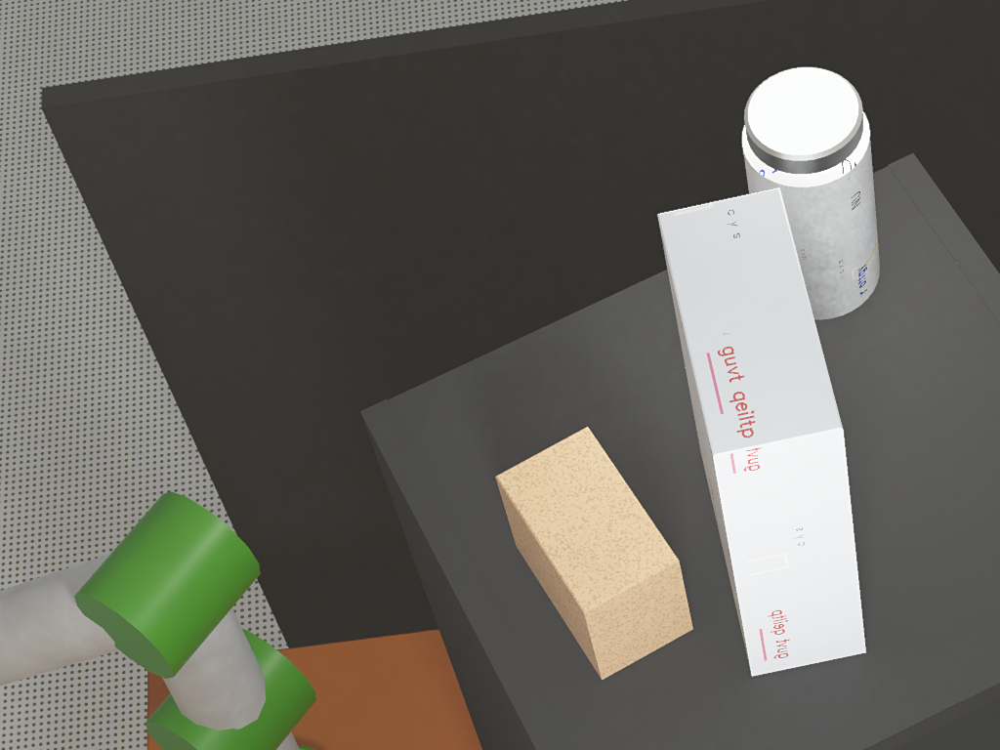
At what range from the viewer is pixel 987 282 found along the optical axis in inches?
59.65

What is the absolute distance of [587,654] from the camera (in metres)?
1.426

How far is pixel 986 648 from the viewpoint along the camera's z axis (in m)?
1.400

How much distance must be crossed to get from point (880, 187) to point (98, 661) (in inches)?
69.48

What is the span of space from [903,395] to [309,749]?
807mm

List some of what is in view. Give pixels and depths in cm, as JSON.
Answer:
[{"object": "box", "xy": [767, 430], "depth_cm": 124.3}]

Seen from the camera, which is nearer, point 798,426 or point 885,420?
point 798,426

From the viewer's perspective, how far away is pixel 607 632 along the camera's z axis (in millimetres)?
1390

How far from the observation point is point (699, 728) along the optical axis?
140.1 centimetres

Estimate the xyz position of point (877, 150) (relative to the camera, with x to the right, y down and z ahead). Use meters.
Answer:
(0.303, -0.180, 2.318)

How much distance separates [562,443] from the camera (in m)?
1.418

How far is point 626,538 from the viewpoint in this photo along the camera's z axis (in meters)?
1.383

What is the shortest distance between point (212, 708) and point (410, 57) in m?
0.543

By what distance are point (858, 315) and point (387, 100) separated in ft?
2.568

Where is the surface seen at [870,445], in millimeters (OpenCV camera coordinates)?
(189, 36, 1473)

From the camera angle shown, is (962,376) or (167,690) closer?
(962,376)

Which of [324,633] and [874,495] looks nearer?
[874,495]

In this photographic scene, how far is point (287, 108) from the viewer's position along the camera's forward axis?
2.228 metres
